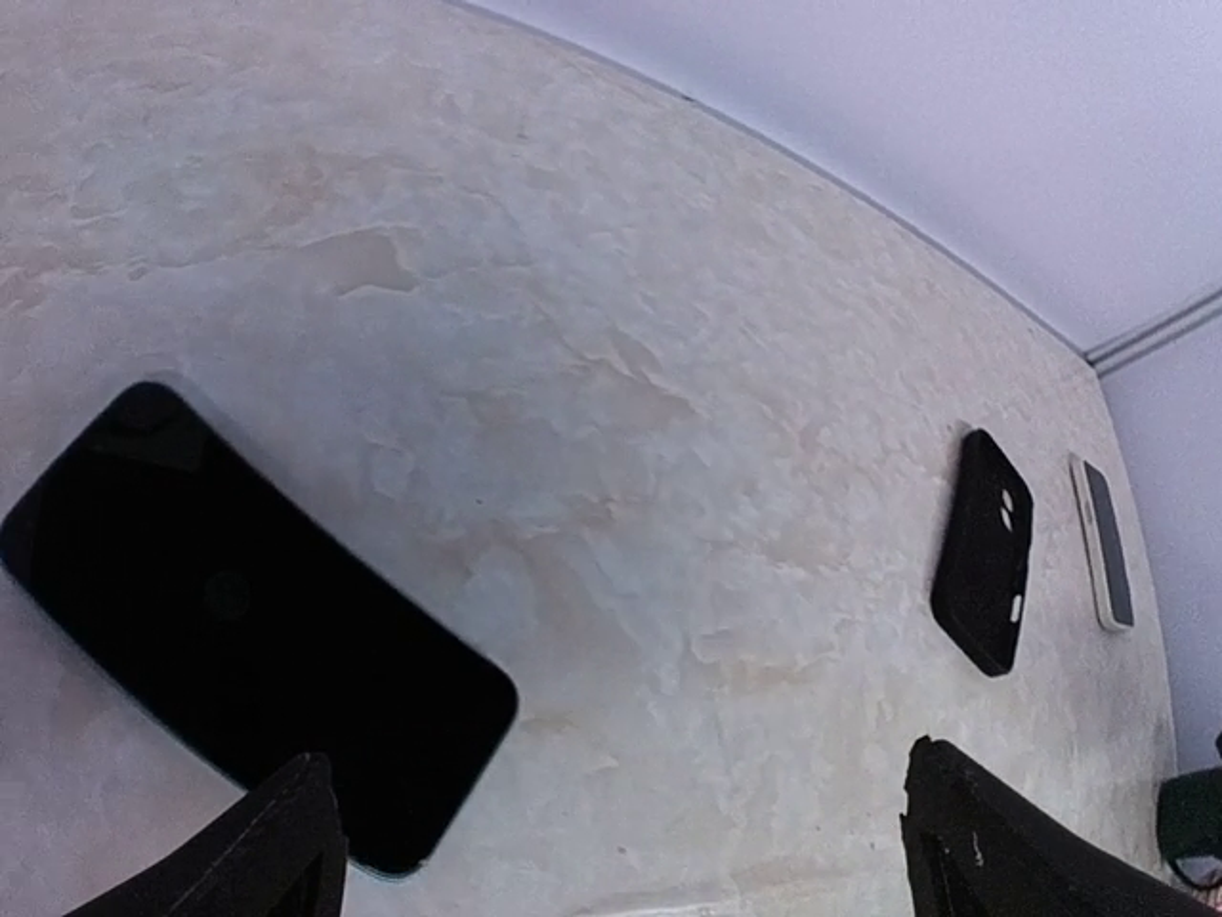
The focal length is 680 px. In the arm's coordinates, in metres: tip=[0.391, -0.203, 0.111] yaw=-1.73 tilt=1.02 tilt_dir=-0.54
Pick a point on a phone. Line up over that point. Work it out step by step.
Phone: at (256, 639)
Where the gripper would land: (444, 779)
Gap right in the picture ≈ -0.055 m
Gap up in the picture ≈ 0.032 m
Picture right, in the arm's axes = (cos(yaw), sin(yaw)) = (cos(-1.73), sin(-1.73)) = (-0.159, -0.987)
Picture up, in the arm's axes = (-sin(yaw), cos(yaw)) = (0.987, -0.159)
Move = gap right * picture right + gap up * picture up = -0.055 * (-0.159, -0.987) + 0.032 * (0.987, -0.159) = (0.040, 0.049) m
New position = tip + move = (0.391, -0.203) + (0.040, 0.049) = (0.431, -0.154) m
Distance to move = sqrt(0.040^2 + 0.049^2) = 0.063 m
Lined up to begin with (within 0.02 m)? 0.063 >= 0.02, so no
